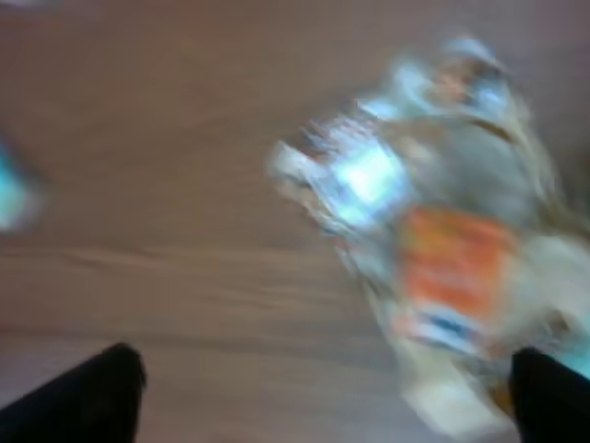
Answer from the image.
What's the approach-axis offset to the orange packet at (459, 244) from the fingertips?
0.107 meters
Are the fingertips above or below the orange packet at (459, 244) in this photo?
below
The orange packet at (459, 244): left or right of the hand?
right
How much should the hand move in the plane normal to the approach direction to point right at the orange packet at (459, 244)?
right 0.062 meters; down 0.024 meters
